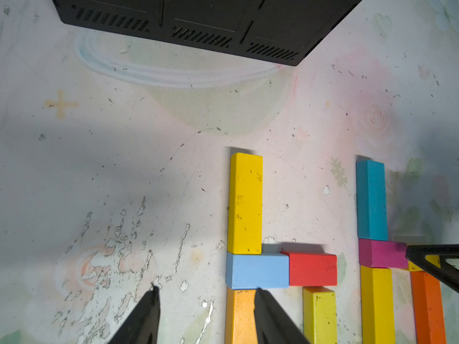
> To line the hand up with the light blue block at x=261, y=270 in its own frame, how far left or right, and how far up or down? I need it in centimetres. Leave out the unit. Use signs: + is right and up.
[5.0, -6.7]
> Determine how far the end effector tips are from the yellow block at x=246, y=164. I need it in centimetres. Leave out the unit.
12.0
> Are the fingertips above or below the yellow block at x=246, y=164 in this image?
below
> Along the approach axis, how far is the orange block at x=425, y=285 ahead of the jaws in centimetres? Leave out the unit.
9.9
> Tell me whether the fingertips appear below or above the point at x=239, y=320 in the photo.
above
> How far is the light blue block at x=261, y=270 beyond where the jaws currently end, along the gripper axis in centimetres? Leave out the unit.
6.4
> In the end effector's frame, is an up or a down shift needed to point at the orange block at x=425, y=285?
down
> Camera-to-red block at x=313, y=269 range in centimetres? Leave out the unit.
19.9
